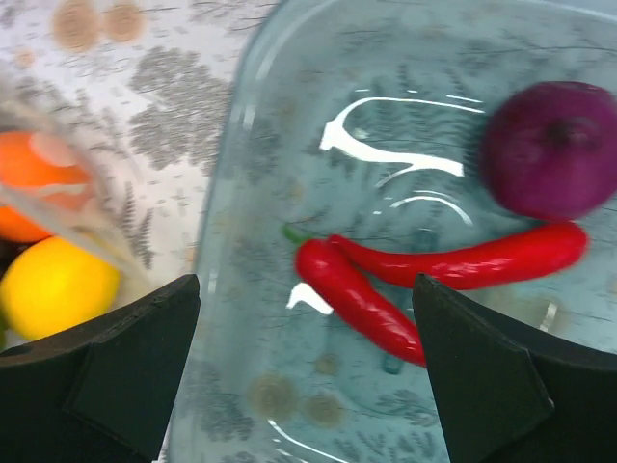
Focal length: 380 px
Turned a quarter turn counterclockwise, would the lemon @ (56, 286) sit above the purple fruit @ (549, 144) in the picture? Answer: no
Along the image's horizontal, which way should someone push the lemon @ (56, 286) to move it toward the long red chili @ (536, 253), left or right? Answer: right
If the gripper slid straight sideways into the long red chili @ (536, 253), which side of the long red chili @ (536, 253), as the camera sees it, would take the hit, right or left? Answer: left
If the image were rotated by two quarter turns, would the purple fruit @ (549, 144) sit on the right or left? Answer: left
